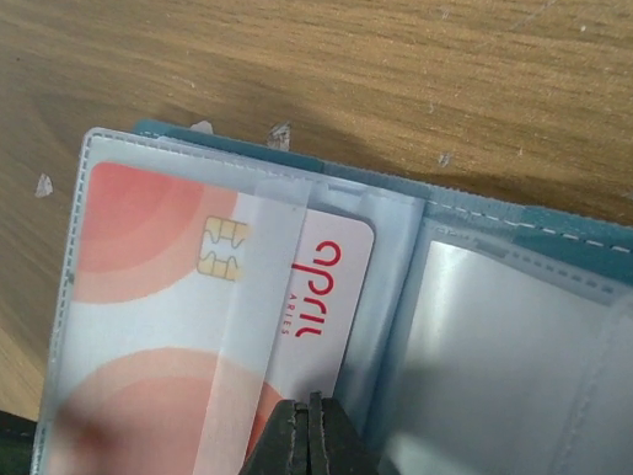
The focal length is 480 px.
Camera distance of the spot at pixel (339, 268), in inches? No need to be exact. Reply in plain English.
Answer:
Estimated at 3 inches.
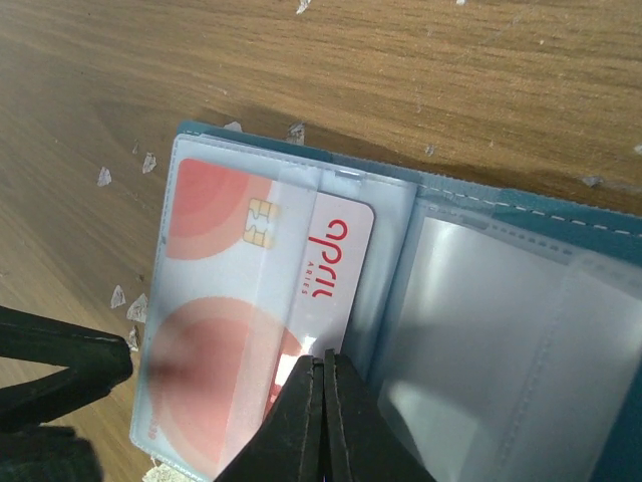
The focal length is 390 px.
Camera distance of the spot at pixel (554, 146), in inches? No need to be exact. Reply in plain English.
Answer:
Estimated at 3 inches.
